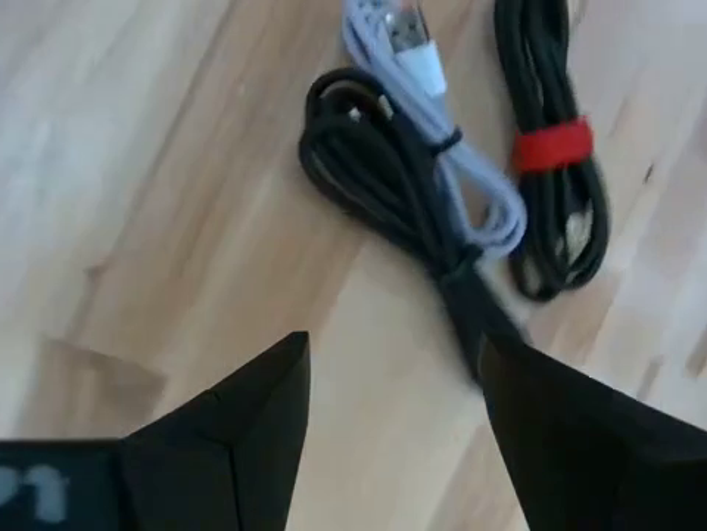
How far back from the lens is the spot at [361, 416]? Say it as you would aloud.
nineteen centimetres
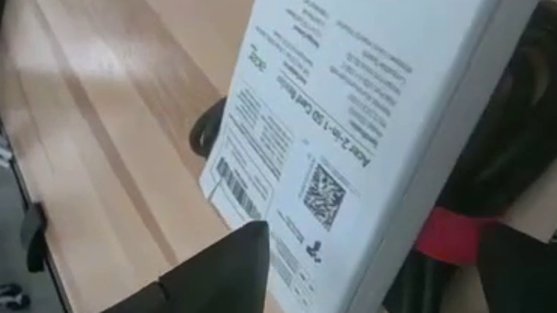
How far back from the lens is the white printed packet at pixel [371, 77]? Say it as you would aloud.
eleven centimetres
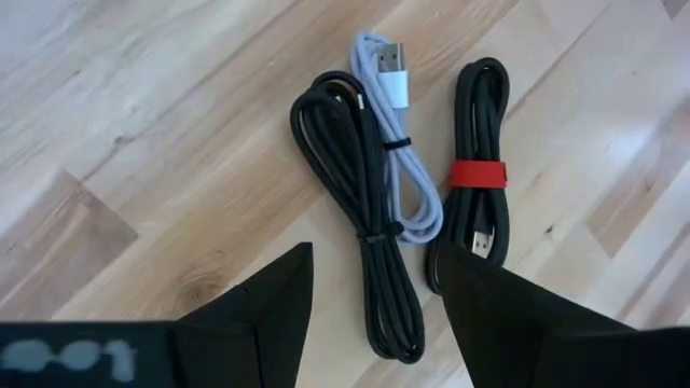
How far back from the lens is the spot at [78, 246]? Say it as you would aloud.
fifteen centimetres
